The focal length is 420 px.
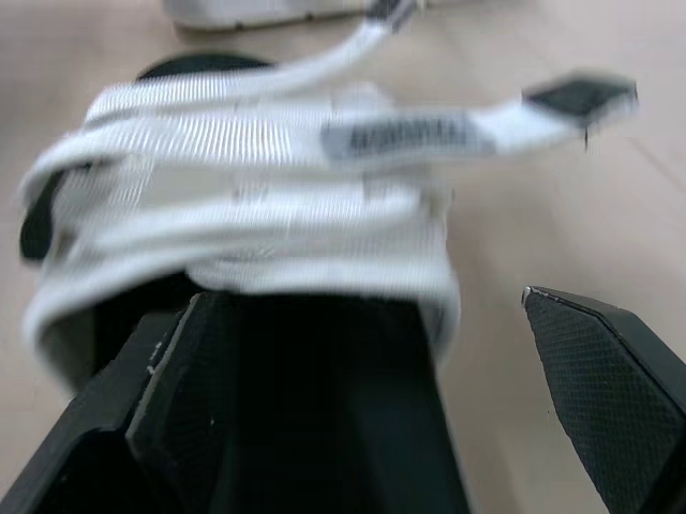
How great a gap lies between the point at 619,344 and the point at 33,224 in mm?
128

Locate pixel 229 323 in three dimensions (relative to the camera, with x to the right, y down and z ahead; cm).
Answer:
(-2.4, 1.3, 8.8)

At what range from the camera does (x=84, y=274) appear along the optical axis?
94mm

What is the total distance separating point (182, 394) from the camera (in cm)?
6.2

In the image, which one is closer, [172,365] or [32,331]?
[172,365]

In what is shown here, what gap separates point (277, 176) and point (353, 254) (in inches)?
1.04

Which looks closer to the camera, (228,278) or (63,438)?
(63,438)

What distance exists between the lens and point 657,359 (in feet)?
0.21

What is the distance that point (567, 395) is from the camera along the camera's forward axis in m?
0.08

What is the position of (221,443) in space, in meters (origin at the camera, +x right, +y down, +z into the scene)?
(-0.023, 0.034, 0.078)

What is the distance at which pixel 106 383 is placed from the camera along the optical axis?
0.06 metres

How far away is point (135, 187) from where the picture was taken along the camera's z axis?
3.94 inches

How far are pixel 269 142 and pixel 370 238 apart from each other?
3.5 centimetres

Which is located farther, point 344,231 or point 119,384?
point 344,231

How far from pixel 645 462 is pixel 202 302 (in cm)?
7.8

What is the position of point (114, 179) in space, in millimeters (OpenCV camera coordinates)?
(-56, -20, 101)

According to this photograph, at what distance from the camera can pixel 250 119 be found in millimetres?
111

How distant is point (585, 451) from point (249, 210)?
0.271ft

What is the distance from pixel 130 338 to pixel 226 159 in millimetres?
48

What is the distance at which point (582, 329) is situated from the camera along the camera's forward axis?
0.08 meters

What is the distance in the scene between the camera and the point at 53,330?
0.10 metres
